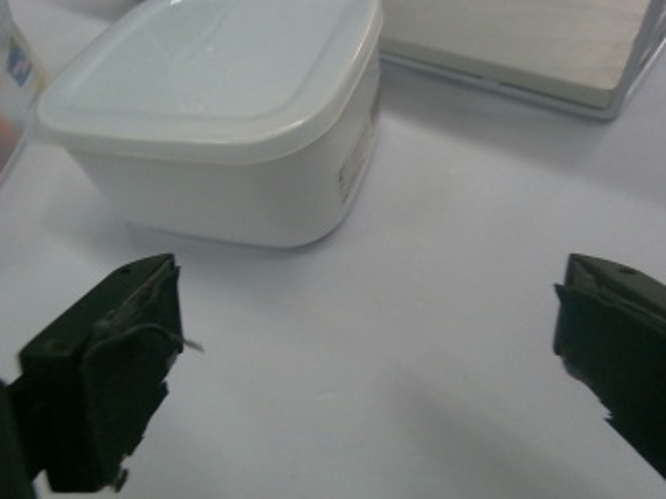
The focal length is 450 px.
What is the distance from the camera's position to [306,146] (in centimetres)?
14.9

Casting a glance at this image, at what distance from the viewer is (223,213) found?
18.0 centimetres

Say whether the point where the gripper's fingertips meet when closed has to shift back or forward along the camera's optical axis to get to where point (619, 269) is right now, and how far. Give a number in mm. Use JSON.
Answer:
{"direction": "back", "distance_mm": 29}

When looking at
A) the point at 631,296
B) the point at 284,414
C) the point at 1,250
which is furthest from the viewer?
the point at 1,250

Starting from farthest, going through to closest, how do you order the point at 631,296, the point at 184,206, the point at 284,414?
the point at 184,206 > the point at 284,414 > the point at 631,296

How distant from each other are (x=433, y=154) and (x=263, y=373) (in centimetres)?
12.7

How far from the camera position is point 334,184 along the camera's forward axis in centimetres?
17.5

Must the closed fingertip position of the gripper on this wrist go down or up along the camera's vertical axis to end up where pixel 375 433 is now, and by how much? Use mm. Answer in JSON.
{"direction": "down", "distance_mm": 53}

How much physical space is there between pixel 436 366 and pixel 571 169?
0.360 feet

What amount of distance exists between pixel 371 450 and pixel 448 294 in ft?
0.205

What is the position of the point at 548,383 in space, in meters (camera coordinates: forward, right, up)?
(0.146, 0.069, -0.043)

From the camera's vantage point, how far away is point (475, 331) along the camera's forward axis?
160 mm

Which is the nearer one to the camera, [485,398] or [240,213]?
[485,398]

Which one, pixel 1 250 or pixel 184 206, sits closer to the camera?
pixel 184 206

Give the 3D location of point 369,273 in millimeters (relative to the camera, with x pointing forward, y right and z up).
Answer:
(181, 14, -10)

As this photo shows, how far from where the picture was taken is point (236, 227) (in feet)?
0.615

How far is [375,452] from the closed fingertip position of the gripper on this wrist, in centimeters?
6.4

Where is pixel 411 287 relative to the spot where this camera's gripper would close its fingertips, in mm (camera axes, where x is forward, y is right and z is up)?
(62, 22, -8)

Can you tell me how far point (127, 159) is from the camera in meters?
0.164

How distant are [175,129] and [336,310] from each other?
86 mm

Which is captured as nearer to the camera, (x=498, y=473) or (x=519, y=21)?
(x=498, y=473)

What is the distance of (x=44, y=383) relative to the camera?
6.0 cm

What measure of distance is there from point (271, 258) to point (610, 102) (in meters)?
0.165

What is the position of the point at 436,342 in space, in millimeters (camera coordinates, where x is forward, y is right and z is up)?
(160, 36, -33)

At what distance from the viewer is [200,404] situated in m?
0.160

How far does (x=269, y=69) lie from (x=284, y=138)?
48mm

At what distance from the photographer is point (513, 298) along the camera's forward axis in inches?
6.50
